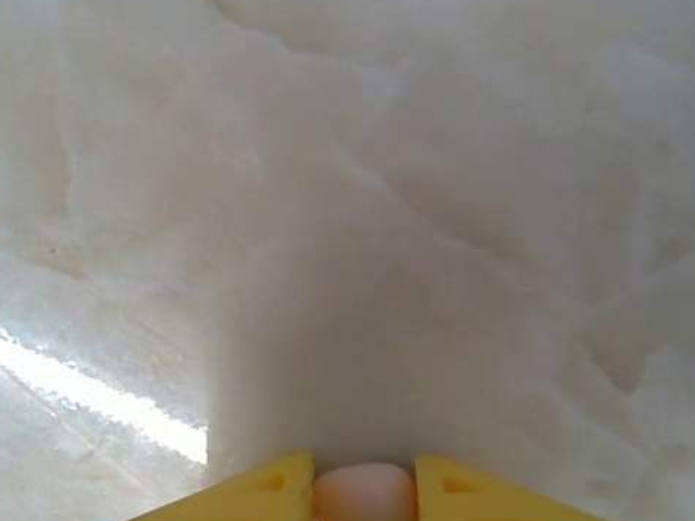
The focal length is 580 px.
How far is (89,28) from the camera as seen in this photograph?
7.7cm

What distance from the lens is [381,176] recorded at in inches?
3.20

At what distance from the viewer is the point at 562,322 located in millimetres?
86

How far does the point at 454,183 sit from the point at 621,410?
0.046m

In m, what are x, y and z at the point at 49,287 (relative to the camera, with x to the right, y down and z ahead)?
(-0.044, 0.004, 0.086)

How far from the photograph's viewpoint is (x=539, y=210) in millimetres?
82

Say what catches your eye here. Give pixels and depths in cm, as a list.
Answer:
- pale pink stemmed plastic earbud (363, 502): 8.6 cm

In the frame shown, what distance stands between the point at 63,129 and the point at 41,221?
14 mm

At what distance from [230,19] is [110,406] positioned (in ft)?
0.197

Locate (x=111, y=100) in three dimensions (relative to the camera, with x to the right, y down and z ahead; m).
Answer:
(-0.032, -0.022, 0.079)

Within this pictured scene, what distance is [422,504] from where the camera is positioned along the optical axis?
2.91 inches

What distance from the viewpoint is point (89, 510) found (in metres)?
0.095

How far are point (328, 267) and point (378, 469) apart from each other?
1.30 inches

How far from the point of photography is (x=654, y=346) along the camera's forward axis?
0.285 ft

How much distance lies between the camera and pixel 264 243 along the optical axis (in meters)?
0.084

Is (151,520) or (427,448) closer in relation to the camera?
(151,520)
